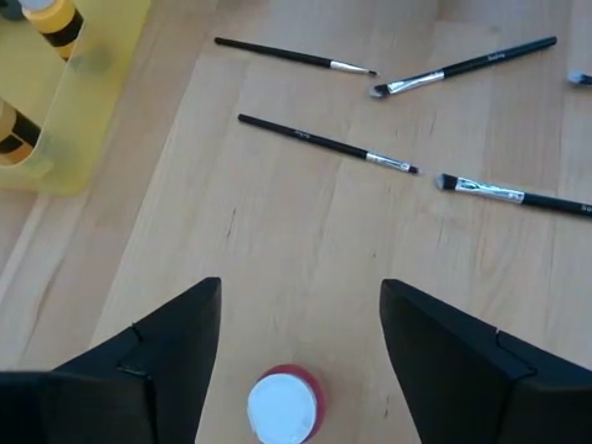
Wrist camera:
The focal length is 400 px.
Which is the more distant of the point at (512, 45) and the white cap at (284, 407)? The point at (512, 45)
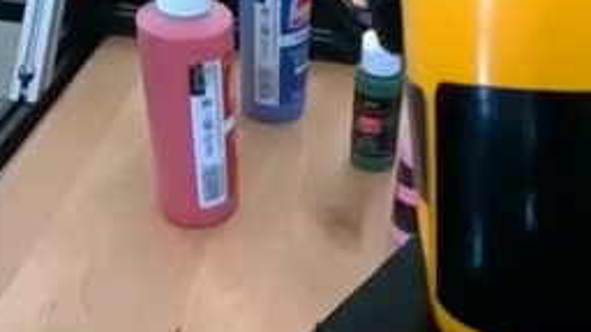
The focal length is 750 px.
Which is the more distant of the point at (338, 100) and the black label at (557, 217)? The point at (338, 100)
